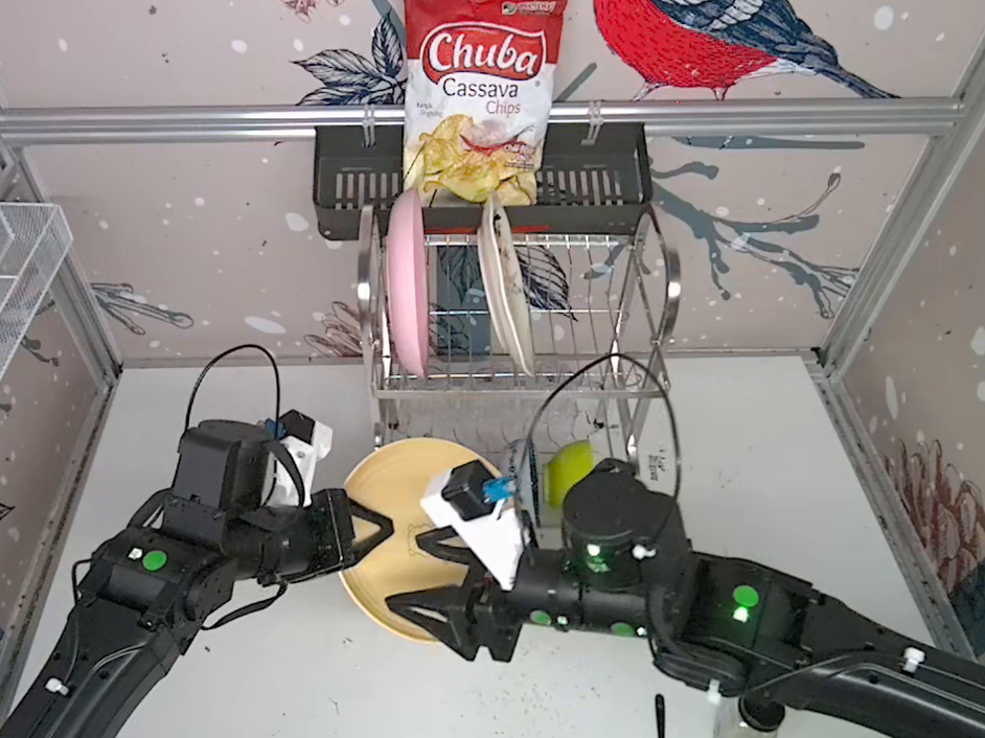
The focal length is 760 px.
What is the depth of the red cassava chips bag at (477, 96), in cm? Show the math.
Actual span ≈ 16.9 cm
Endpoints: (403, 89), (551, 102)
Apparent span = √((551 − 403)² + (102 − 89)²) = 149 px
Distance from the camera = focal length × actual span ÷ apparent span = 760 × 16.9 ÷ 149 = 86.2 cm
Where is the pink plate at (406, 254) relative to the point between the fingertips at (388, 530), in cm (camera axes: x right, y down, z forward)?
1.8, -26.1, -1.8
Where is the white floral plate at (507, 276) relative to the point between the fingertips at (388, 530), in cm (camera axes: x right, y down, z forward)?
13.0, -27.4, 15.6
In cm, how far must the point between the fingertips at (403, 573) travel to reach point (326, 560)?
6.6
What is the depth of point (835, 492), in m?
1.075
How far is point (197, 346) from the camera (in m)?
1.253
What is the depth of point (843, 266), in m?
1.154
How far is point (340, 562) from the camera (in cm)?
62.2
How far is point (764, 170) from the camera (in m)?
1.039
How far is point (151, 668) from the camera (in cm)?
48.8
